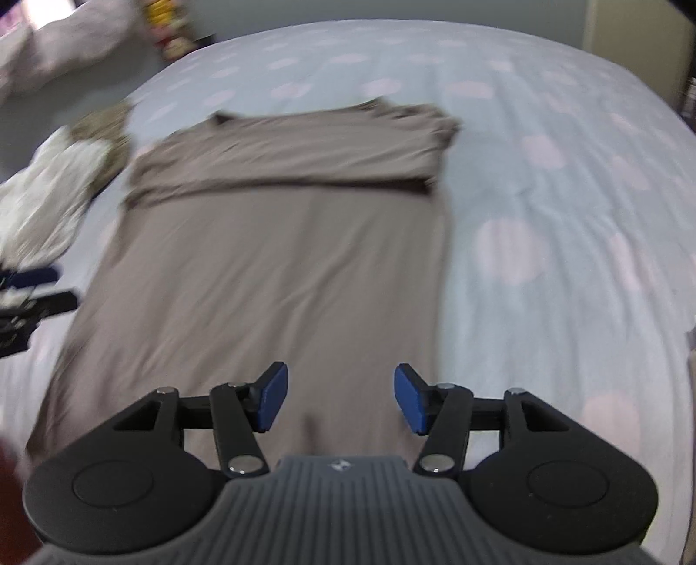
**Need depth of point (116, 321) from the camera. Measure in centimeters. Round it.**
Close to 27 cm.

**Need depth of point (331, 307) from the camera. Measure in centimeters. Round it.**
Close to 25 cm.

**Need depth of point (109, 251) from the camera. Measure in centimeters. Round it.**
Close to 32 cm.

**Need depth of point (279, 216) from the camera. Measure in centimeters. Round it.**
Close to 31 cm.

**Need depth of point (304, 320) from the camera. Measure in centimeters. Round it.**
Close to 24 cm.

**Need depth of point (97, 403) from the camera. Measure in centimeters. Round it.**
Close to 23 cm.

